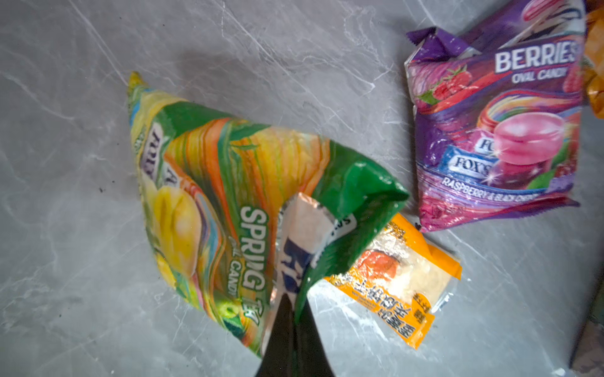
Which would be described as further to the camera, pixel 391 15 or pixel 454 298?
pixel 454 298

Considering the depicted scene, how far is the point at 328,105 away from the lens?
0.548 feet

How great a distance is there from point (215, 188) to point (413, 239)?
0.480 ft

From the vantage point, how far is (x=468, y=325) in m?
0.188

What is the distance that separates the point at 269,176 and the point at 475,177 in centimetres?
14.4

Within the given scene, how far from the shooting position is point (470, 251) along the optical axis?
183 millimetres

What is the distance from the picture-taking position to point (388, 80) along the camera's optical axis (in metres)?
0.168

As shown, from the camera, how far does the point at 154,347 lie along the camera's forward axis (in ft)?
0.576

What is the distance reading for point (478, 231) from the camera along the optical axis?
0.182 metres

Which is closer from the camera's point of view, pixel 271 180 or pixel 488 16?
pixel 271 180

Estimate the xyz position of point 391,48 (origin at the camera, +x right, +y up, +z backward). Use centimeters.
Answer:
(7.6, 10.1, -16.7)

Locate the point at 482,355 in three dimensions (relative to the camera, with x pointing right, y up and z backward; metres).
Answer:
(0.170, -0.144, -0.191)

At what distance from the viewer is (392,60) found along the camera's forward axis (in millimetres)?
168

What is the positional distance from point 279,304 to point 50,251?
0.670 ft

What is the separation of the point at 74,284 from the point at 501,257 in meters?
0.357

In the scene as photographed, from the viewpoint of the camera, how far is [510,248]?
184 mm

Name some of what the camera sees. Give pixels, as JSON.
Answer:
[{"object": "green packet", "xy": [202, 202]}]

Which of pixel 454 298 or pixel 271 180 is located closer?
pixel 271 180
